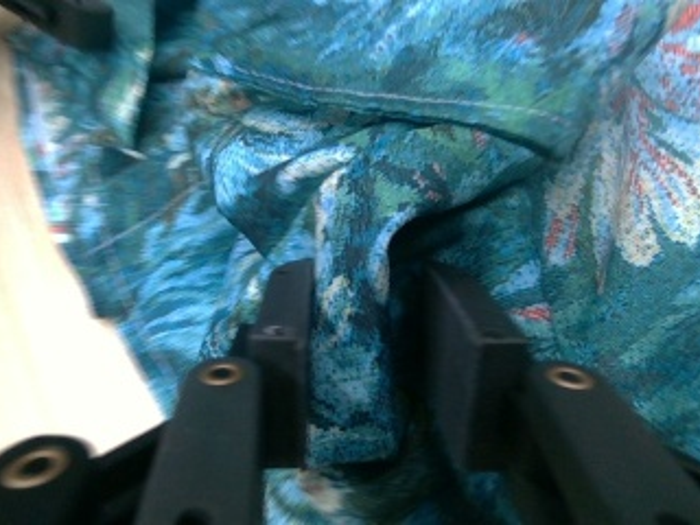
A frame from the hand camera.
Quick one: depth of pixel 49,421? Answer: 137 millimeters
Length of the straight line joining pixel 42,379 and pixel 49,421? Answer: 14 millimeters
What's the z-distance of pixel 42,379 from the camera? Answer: 143 millimeters
